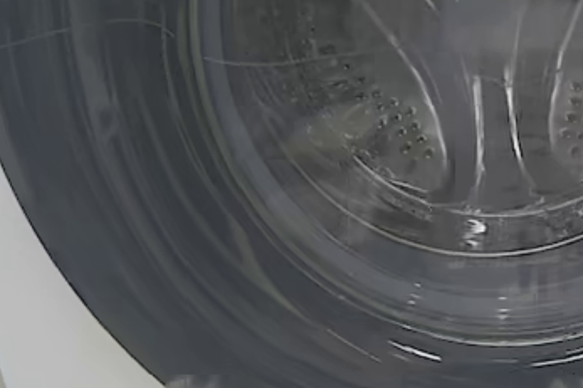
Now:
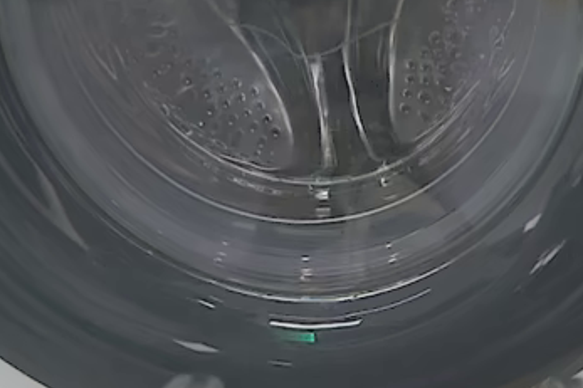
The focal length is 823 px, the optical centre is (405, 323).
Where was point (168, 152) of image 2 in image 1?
[346, 180]
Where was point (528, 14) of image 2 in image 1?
out of view
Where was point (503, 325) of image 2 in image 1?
out of view
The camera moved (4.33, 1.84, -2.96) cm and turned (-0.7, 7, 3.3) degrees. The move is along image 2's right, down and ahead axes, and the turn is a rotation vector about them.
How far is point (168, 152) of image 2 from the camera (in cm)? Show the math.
In image 1: (346, 180)
Lens distortion: small
With the camera's turn undone = (346, 180) rotated by (0.7, -7, -3.3) degrees = (235, 174)
Disparity in x = 235 - 168 = 67 px
Pixels from centre = 235 - 405 = -170 px
Depth = (focal length × move right - pixels from centre × move ahead) / disparity = (823 × 4.33 - (-170) × (-2.96)) / 67 = (3563.59 - 503.2) / 67 = 3060.39 / 67 = 45.7 cm
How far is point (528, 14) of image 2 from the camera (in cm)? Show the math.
In image 1: out of view, so can't triangulate
Depth ≈ 41.7 cm
